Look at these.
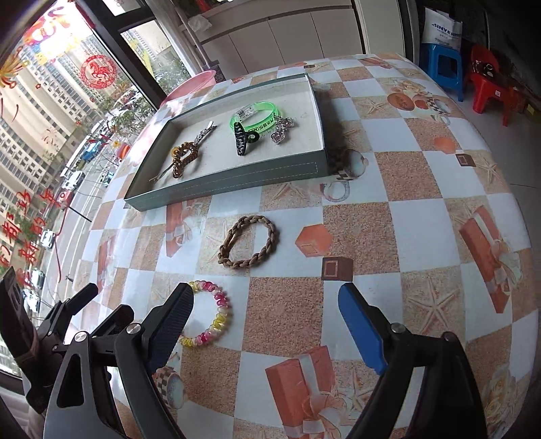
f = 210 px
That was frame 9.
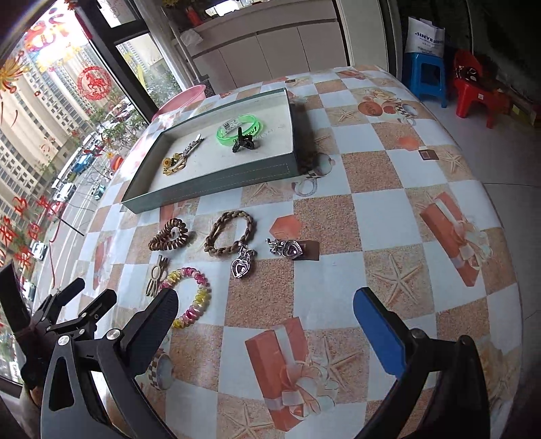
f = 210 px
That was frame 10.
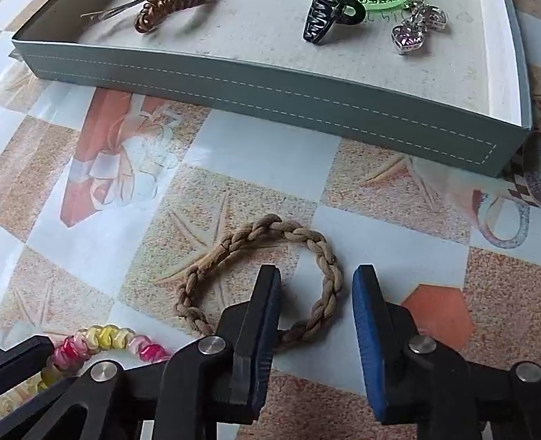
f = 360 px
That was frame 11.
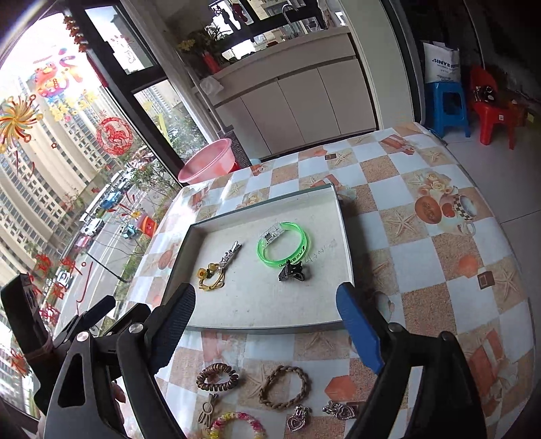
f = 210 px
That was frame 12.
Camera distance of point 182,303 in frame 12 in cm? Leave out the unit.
9.5

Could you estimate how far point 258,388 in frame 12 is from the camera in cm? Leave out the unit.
19.0

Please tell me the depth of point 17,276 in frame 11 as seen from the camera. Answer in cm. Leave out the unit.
14.3

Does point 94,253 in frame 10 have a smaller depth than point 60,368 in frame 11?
No

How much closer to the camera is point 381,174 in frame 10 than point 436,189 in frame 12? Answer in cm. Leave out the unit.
3.2

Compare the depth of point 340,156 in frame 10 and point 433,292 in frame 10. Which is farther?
point 340,156 in frame 10

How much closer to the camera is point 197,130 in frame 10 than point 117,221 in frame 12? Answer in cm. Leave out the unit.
47.3

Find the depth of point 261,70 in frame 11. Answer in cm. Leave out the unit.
12.9

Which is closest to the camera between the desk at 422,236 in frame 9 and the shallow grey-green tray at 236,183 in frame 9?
desk

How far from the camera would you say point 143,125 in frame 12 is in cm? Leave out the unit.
98.2

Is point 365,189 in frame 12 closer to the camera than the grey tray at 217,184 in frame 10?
No

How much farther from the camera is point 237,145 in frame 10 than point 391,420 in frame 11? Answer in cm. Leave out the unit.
21.5

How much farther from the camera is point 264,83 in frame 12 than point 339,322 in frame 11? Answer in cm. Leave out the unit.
103.1

